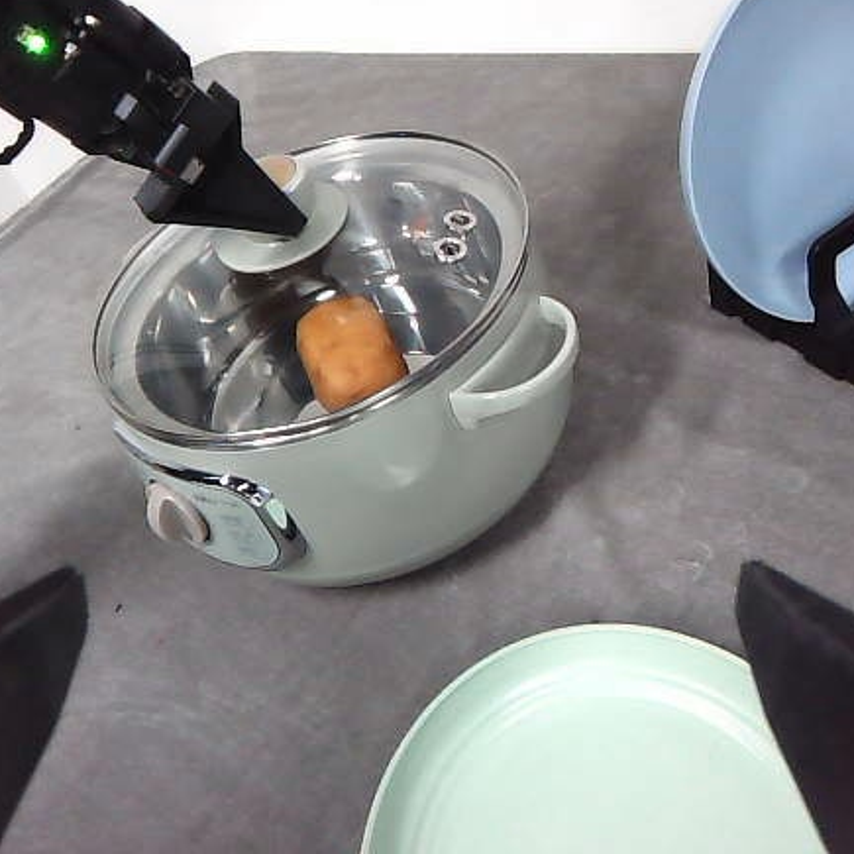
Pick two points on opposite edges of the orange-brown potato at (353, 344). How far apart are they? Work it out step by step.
True size ≈ 4.9 cm
Endpoints: (307, 368), (387, 328)
Apparent size = sqrt((387 - 307)^2 + (368 - 328)^2) = 89 px
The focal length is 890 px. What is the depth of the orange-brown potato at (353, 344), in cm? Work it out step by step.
Depth = focal length * true size / apparent size = 890 * 4.9 / 89 = 49.0 cm
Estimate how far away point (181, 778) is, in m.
0.437
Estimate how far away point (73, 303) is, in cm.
77.5
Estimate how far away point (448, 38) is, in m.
0.906
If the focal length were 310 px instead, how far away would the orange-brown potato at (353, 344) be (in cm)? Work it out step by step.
Depth = focal length * true size / apparent size = 310 * 4.9 / 89 = 17.1 cm
